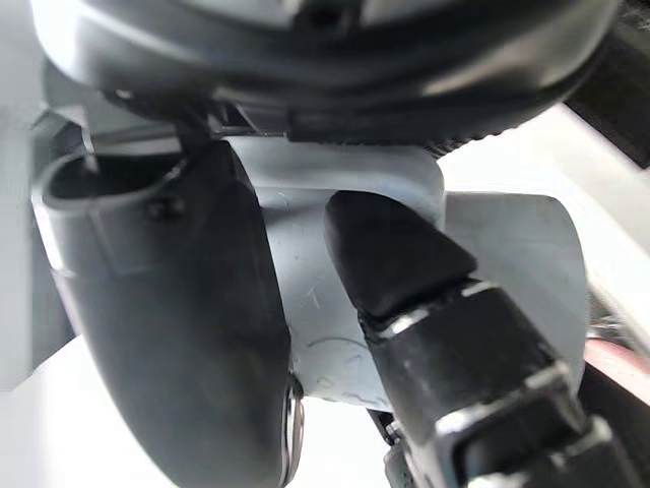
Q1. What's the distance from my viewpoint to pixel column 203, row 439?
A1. approx. 68 mm

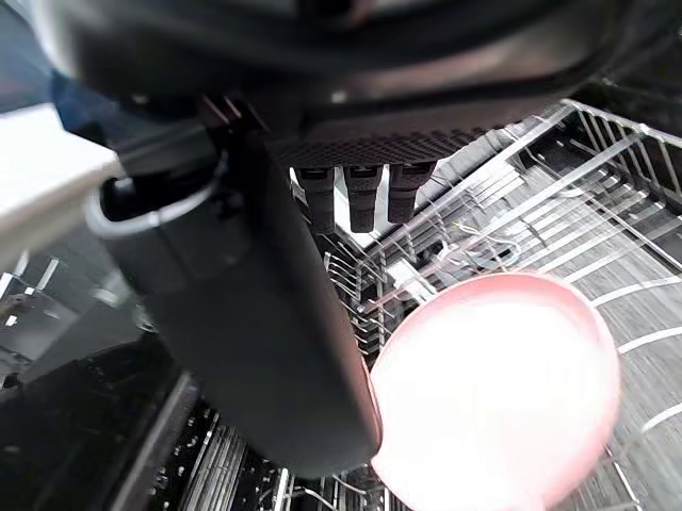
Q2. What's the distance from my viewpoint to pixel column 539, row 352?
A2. approx. 234 mm

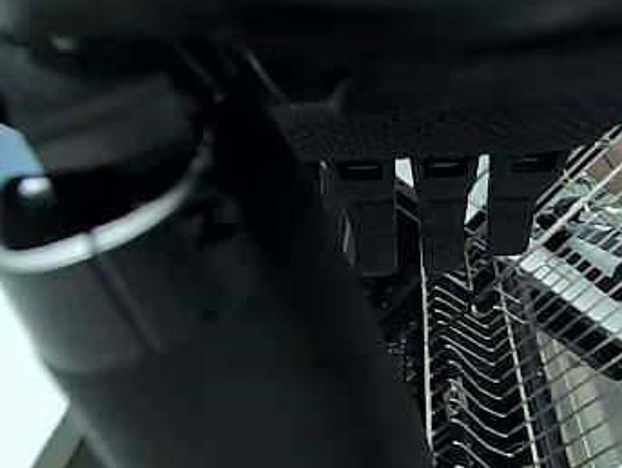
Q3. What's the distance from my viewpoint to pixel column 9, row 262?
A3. approx. 51 mm

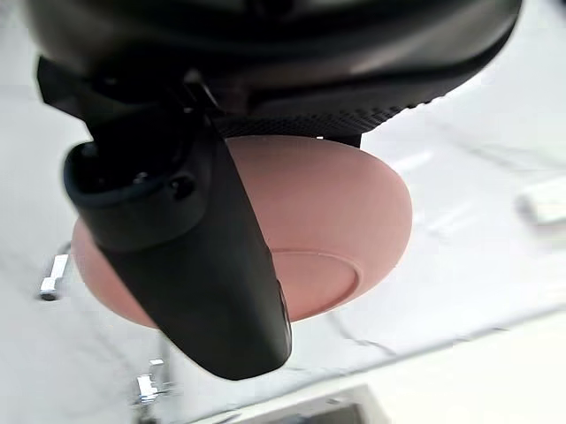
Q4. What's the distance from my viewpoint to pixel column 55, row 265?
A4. approx. 318 mm

